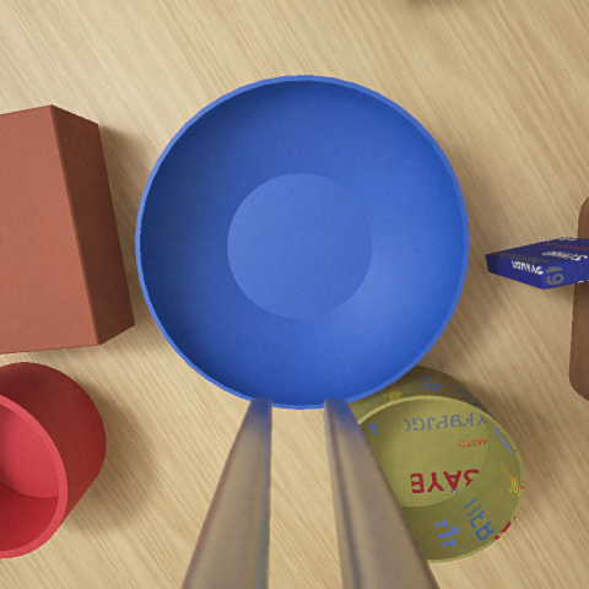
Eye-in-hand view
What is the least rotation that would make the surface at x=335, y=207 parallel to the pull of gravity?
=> 90°
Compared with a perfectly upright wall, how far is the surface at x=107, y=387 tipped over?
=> 90°
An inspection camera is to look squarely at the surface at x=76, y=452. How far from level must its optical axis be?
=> 3°
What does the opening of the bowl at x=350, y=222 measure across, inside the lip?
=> 12.9 centimetres
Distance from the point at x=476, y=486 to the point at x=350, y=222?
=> 14.2 centimetres
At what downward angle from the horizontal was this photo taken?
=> 79°
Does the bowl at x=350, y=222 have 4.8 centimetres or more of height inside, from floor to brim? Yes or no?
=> No
